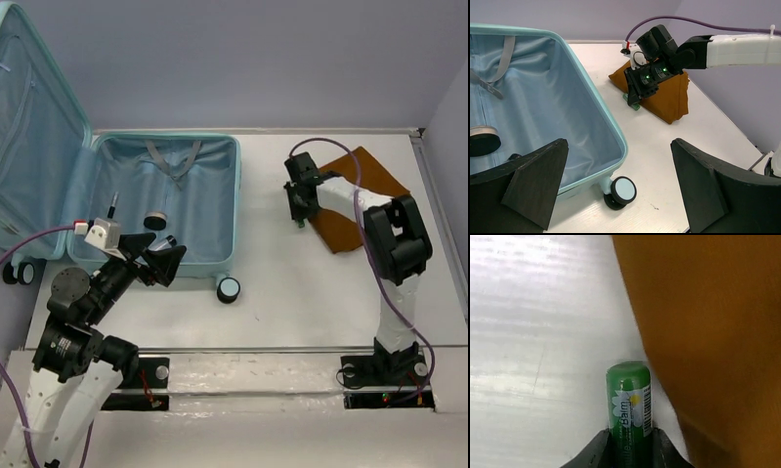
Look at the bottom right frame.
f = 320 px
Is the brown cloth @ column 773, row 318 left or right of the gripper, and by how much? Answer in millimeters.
That's 52 millimeters to the right.

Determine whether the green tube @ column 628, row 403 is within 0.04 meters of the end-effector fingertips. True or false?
True

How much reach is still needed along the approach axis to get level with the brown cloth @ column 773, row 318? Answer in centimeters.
The brown cloth @ column 773, row 318: 1.5 centimeters.

